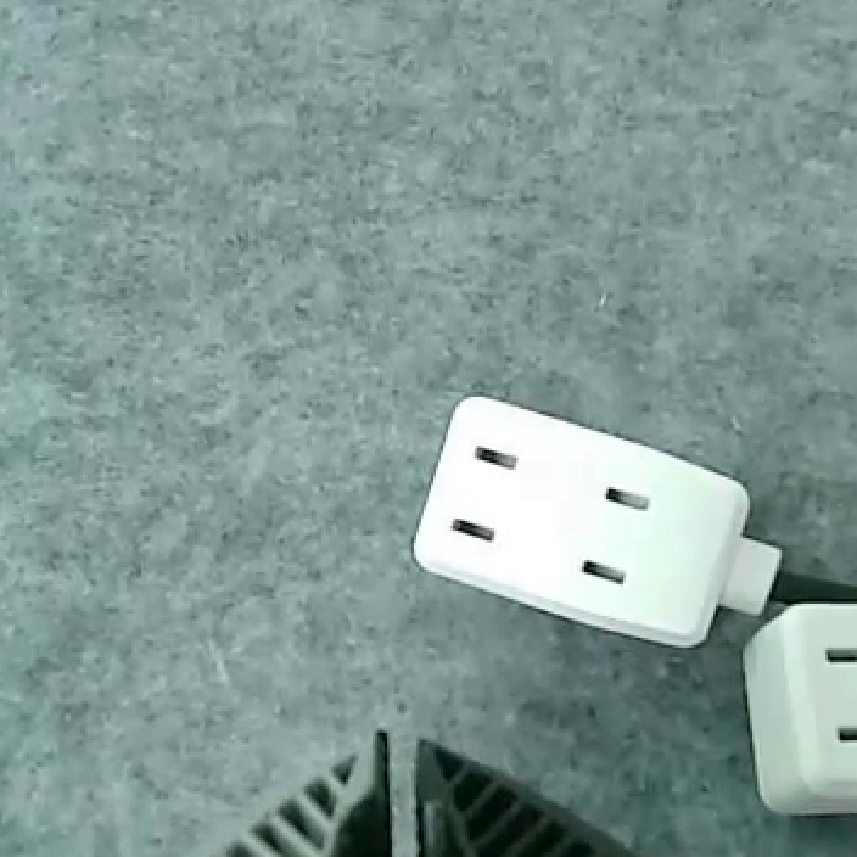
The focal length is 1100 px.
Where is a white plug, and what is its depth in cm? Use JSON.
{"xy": [575, 522], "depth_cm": 17.1}
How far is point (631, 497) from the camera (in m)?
0.172
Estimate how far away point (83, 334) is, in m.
0.214
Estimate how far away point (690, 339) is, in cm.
21.4
